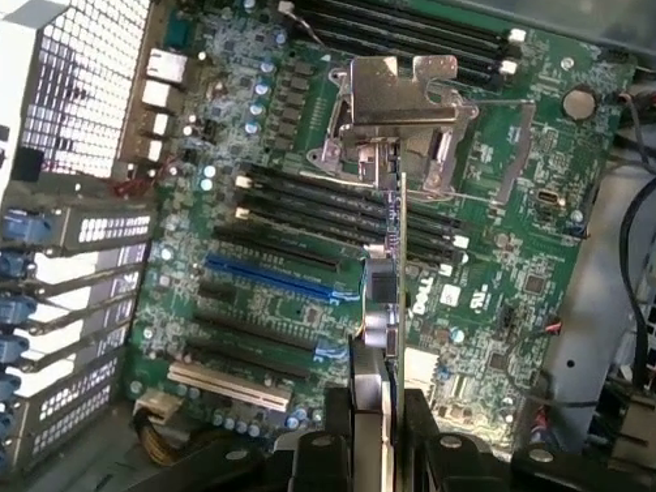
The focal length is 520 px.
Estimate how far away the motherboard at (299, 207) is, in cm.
35.1
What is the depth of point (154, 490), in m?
0.09
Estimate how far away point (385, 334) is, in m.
0.14
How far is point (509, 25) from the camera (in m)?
0.33
